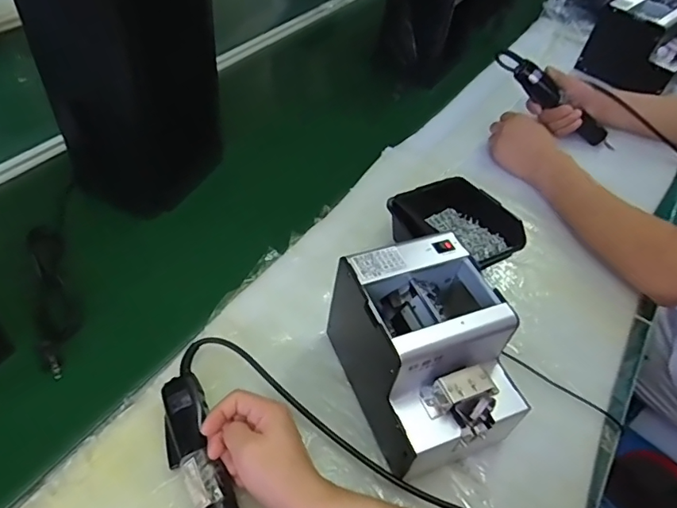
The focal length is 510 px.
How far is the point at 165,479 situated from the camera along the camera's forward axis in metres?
0.46

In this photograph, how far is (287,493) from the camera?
1.343 ft

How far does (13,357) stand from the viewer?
1.878ft

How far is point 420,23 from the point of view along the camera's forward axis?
92.3 cm

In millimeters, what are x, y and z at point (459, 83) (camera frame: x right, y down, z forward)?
(286, -402, 1208)

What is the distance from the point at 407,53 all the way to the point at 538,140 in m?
0.33

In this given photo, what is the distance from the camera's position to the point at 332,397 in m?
0.54

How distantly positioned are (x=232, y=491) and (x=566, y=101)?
846 millimetres

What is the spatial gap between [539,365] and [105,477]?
18.36 inches

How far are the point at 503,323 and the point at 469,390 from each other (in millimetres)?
67

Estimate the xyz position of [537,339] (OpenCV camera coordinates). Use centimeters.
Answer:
(23.9, 10.2, 61.6)

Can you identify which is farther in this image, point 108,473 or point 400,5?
point 400,5

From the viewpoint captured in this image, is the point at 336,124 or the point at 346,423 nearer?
the point at 346,423

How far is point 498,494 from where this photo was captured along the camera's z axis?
49.9cm

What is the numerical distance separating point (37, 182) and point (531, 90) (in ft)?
2.66

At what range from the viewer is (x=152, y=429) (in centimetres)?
48.6

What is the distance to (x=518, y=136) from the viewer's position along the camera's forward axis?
816mm

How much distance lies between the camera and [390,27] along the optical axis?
3.258 ft

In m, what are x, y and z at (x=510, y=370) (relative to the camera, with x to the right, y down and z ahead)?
(0.199, 0.134, 0.592)

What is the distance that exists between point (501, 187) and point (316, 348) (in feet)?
1.50

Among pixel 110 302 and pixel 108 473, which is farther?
pixel 110 302

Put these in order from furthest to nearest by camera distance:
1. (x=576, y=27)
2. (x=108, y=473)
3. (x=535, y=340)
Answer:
1. (x=576, y=27)
2. (x=535, y=340)
3. (x=108, y=473)

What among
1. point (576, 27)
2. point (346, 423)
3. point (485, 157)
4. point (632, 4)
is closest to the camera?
point (346, 423)
